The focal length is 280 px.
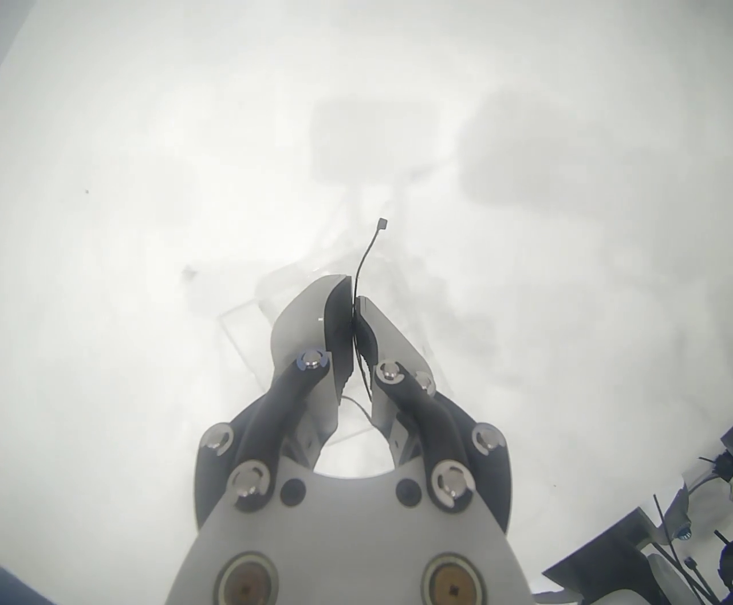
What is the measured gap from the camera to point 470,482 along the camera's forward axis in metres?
0.062

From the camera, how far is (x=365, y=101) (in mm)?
149

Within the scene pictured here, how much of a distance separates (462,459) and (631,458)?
0.876 ft

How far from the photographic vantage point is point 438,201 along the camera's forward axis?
0.531 feet

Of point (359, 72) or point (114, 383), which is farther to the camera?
point (114, 383)

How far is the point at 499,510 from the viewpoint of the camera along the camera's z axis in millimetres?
61

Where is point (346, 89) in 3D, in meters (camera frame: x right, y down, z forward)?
(-0.005, -0.118, 0.147)

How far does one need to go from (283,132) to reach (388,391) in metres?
0.153

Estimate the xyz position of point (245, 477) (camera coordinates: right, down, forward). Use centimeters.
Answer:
(-2.6, 4.1, 6.2)

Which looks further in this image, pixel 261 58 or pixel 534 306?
pixel 534 306

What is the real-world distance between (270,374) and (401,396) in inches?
5.61

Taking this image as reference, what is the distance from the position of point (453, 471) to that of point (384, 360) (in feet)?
0.105

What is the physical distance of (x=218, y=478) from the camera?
0.063 meters

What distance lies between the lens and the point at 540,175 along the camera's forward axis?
157mm

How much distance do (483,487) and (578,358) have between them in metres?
0.176

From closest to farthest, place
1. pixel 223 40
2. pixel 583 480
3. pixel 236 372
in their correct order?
pixel 223 40
pixel 236 372
pixel 583 480

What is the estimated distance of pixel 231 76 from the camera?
14.6 cm

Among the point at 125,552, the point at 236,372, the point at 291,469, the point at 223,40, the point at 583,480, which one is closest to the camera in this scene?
the point at 291,469

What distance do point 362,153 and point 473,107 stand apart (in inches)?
2.62

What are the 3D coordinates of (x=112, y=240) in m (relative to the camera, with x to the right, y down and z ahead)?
(-0.158, -0.040, 0.170)

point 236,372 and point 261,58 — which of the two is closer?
point 261,58

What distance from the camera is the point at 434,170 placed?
0.157 m

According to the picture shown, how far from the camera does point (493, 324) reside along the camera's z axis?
18.1 centimetres
